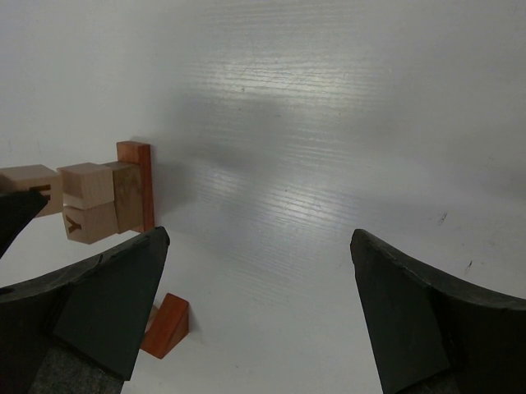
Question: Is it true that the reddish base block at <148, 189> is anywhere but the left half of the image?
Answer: No

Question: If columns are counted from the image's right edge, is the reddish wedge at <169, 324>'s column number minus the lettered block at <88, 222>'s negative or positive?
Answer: Negative

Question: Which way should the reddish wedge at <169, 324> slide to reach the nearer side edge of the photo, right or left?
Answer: Left

